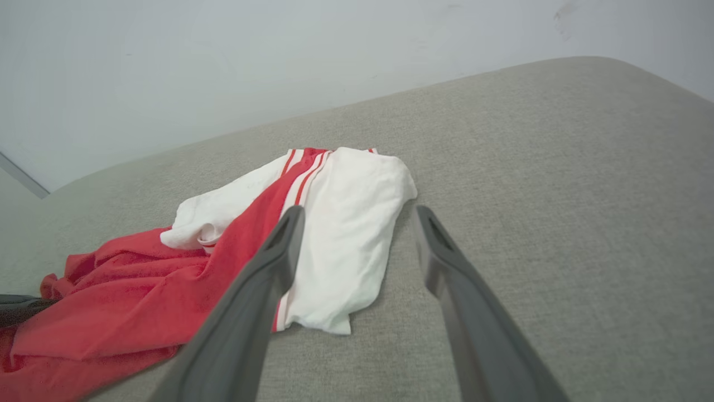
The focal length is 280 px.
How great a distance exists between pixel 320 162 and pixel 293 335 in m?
0.140

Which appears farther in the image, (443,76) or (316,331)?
(443,76)

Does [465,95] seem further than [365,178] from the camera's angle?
Yes

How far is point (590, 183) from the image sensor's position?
0.202 metres

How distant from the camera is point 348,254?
0.190 m

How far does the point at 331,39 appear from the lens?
518 millimetres

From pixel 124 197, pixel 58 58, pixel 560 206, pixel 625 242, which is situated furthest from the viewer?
pixel 58 58

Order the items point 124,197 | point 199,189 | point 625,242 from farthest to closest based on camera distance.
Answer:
point 124,197
point 199,189
point 625,242

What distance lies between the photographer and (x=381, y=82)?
568 mm

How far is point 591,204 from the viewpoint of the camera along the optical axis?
19.0cm

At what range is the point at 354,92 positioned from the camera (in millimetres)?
582

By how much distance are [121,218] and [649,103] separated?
0.610 meters

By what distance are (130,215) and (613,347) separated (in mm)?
462

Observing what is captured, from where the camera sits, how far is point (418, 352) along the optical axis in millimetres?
153

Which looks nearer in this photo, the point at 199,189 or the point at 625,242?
the point at 625,242

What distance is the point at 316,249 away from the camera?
19.8 cm

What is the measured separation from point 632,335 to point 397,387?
12.5cm

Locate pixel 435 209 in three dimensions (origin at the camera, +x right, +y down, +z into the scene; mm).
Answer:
(63, 9, 217)

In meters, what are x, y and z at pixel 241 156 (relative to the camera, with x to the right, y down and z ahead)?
(-0.156, -0.056, 0.369)

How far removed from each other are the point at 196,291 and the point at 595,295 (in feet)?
0.820

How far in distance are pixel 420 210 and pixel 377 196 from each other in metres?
0.105

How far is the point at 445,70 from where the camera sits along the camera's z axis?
548mm

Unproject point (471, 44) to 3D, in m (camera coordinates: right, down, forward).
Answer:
(0.221, -0.294, 0.517)
